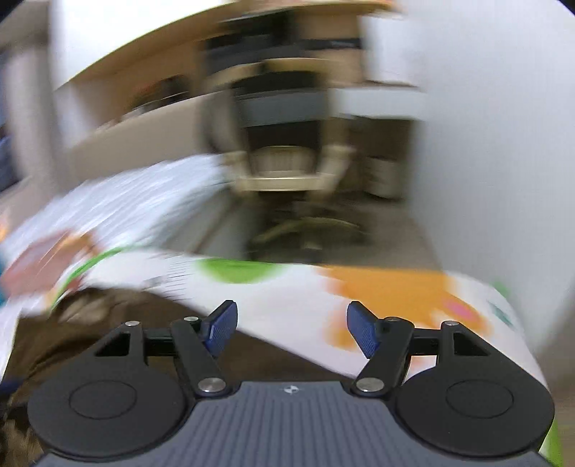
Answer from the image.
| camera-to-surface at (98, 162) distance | 1421 millimetres |
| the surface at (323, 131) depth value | 910 millimetres |
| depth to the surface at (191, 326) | 95 millimetres |
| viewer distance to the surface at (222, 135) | 974 millimetres |
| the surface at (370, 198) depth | 1749 millimetres |
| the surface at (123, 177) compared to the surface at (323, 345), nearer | The surface at (323, 345) |
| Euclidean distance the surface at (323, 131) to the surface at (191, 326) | 941 millimetres |
